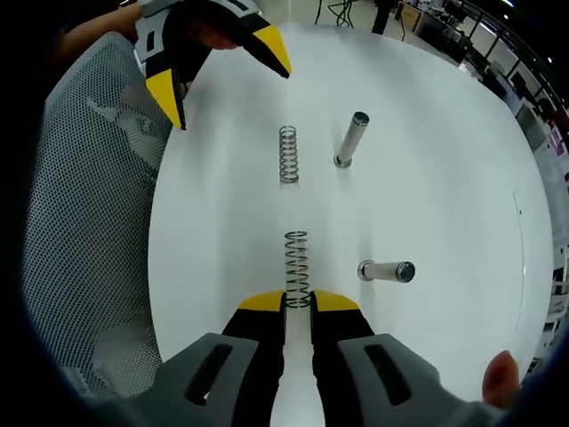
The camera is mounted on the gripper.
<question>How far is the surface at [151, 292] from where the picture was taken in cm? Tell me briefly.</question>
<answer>Estimated at 12.8 cm.</answer>
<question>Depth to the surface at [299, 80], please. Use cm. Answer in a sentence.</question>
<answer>I'd say 20.0 cm.</answer>
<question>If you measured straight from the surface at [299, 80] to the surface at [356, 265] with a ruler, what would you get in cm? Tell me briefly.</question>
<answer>Around 22.3 cm.</answer>
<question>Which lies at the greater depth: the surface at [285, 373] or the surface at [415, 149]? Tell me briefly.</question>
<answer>Farther: the surface at [415, 149]</answer>
